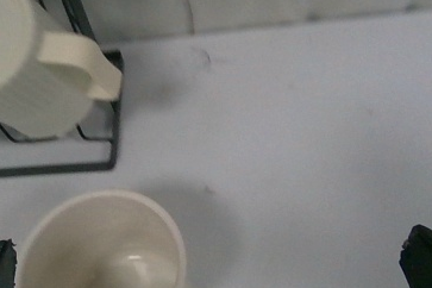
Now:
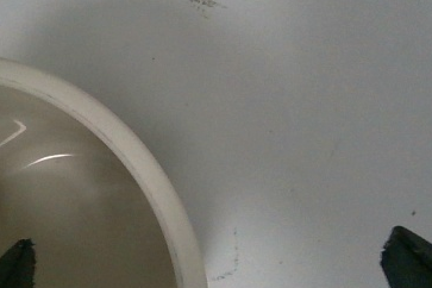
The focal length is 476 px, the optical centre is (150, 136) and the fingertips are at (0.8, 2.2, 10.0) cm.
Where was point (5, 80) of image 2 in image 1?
[130, 196]
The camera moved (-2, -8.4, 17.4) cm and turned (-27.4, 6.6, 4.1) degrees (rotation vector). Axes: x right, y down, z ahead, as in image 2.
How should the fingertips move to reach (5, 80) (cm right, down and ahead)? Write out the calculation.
Match in image 1: (130, 196)
Lens distortion: small
Without the rotation = (130, 196) rotated by (27.4, -6.6, -4.1) degrees = (67, -36)
Disparity in y = -36 − 80 = -116 px
Pixels from centre = -36 − 136 = -172 px
Depth = (focal length × move down − pixels from centre × move ahead) / disparity = (476 × (-8.4) − (-172) × 17.4) / (-116) = (-3998.4 − (-2992.8)) / (-116) = -1005.6 / (-116) = 8.7 cm
Right of the camera = (x − centre x) × depth / focal length = (5 − 150) × 8.7 / 476 = -2.7 cm
Down from the camera = (y − centre y) × depth / focal length = (80 − 136) × 8.7 / 476 = -1.0 cm
From the fingertips = (right, down, depth) − fingertips = (-2.7, -1.0, 8.7) − (0.8, 2.2, 10.0) = (-3.5, -3.2, -1.3) cm
Would closing now pinch that exact spot? no
